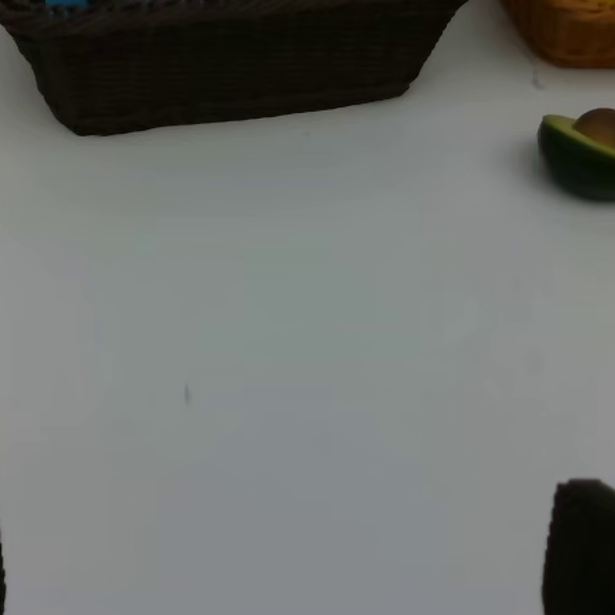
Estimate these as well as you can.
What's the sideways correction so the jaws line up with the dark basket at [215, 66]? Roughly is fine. left: 22 mm
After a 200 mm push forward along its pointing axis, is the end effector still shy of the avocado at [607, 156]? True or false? true
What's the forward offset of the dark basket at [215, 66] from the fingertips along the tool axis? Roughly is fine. approximately 417 mm
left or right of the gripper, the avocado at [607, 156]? right
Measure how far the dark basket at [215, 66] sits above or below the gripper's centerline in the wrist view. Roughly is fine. up: 10 mm
